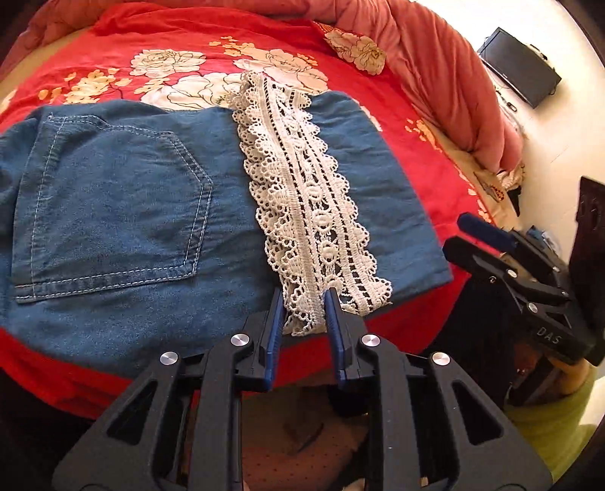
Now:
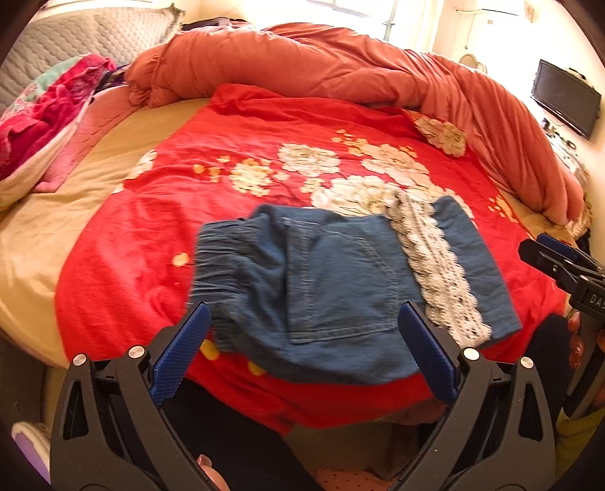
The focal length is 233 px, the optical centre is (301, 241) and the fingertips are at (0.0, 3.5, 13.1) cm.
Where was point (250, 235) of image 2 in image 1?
out of view
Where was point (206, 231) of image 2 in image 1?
out of view
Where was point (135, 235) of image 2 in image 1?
out of view
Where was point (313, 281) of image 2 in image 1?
[49, 200]
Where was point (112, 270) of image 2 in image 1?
out of view
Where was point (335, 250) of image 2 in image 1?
[108, 150]
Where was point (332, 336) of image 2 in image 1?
[61, 292]
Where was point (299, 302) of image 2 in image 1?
[25, 236]
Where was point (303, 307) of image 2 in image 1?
[28, 243]
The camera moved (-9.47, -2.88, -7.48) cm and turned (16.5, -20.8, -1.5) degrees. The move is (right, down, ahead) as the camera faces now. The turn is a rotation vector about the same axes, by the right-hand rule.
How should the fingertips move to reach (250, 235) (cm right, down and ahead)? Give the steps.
Match in image 1: out of view, so can't triangulate
Depth ≈ 16.0 cm
Right of the camera = (x - centre x) * depth / focal length = (250 - 301) * 16.0 / 233 = -3.5 cm
Down from the camera = (y - centre y) * depth / focal length = (235 - 241) * 16.0 / 233 = -0.4 cm
Offset = (right, down, depth) - fingertips = (-3.5, -0.4, 16.0) - (0.0, 3.5, 13.1) = (-3.5, -3.9, 2.9) cm
Would closing now pinch that exact spot? no
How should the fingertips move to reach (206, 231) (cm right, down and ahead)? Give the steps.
Match in image 1: out of view, so can't triangulate
Depth ≈ 16.2 cm
Right of the camera ≈ -7.0 cm
Down from the camera ≈ -0.7 cm
Offset = (right, down, depth) - fingertips = (-7.0, -0.7, 16.2) - (0.0, 3.5, 13.1) = (-7.0, -4.2, 3.1) cm
Would closing now pinch that exact spot? no
